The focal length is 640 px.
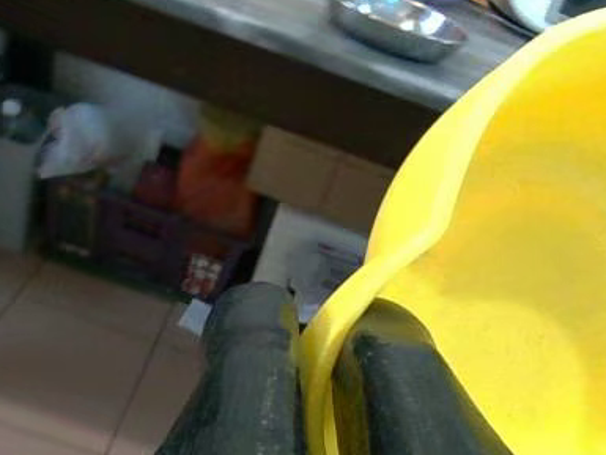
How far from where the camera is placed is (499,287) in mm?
151

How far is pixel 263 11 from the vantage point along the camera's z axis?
2.034 ft

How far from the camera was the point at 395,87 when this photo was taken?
1.973 feet

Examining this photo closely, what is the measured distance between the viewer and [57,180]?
1216 millimetres

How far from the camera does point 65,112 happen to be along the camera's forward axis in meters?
1.185

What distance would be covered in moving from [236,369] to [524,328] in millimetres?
100

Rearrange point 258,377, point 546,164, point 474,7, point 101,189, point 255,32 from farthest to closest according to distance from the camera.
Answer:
point 101,189 → point 474,7 → point 255,32 → point 546,164 → point 258,377

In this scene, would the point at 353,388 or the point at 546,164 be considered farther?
the point at 546,164

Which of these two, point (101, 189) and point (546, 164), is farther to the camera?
point (101, 189)

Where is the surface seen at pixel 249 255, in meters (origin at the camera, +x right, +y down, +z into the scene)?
(-0.108, 0.058, 1.282)

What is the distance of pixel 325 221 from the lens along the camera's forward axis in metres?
1.200

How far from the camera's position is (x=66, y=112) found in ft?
3.899

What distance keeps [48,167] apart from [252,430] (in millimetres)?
1229

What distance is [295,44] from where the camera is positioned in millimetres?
590

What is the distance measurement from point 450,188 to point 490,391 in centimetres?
7.8

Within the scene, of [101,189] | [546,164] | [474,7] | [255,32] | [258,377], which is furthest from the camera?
[101,189]

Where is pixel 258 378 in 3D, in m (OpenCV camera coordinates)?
(-0.005, 0.017, 0.070)

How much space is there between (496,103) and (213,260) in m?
1.215

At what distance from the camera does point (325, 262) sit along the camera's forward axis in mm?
1145

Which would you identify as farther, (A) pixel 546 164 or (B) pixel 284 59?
(B) pixel 284 59

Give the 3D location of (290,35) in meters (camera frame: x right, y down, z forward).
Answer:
(-0.012, -0.171, 0.589)

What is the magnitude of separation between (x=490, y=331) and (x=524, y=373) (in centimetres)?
1.4

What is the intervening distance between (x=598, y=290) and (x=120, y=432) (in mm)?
995
